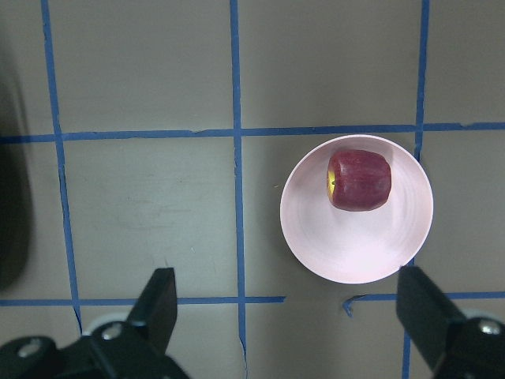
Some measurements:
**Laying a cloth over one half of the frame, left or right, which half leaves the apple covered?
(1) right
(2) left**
1

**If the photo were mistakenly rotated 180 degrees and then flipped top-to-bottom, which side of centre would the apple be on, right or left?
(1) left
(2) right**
1

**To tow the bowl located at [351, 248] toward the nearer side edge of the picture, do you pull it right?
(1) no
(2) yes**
2

